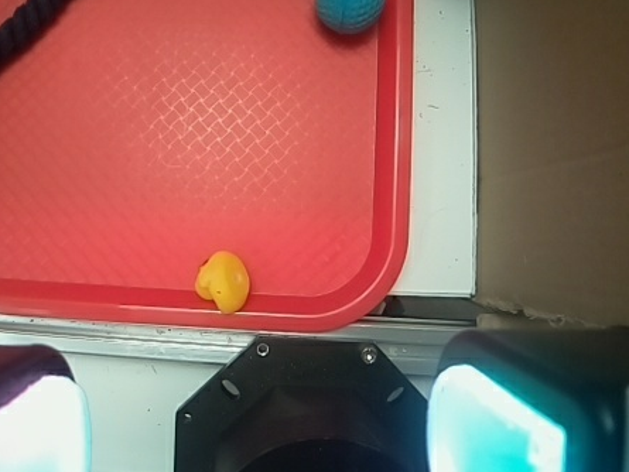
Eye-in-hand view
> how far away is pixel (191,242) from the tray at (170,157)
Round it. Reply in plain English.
The 3D distance between the tray at (170,157) and pixel (191,242) comes to 5 centimetres.
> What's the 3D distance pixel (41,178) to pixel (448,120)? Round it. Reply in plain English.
The distance separating pixel (41,178) and pixel (448,120) is roughly 26 centimetres.
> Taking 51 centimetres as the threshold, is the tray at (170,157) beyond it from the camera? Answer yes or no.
No.
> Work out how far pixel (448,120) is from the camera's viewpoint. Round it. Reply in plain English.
Seen from the camera, pixel (448,120) lies at a depth of 30 centimetres.
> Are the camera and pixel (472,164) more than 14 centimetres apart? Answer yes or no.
Yes.
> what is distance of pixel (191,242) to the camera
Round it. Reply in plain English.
From the viewpoint of this photo, pixel (191,242) is 28 centimetres away.
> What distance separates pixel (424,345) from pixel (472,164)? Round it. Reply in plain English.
The straight-line distance between pixel (424,345) and pixel (472,164) is 12 centimetres.
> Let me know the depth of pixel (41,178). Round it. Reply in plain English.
The picture puts pixel (41,178) at a depth of 27 centimetres.
